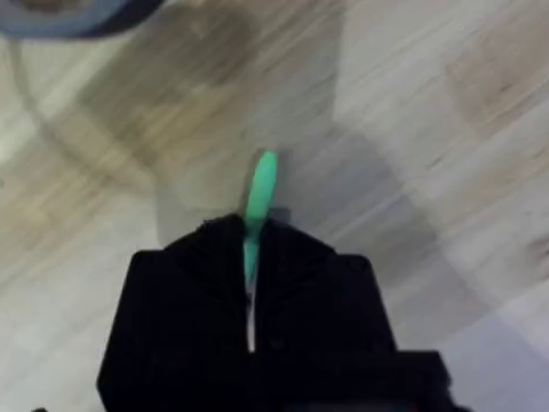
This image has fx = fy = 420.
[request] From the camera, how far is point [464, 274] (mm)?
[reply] 231
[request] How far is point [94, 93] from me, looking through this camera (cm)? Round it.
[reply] 18
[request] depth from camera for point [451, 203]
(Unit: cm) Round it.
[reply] 21
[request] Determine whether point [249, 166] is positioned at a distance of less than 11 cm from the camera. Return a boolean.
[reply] false
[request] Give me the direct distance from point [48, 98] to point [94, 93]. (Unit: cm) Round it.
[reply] 2
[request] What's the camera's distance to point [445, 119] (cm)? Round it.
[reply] 20
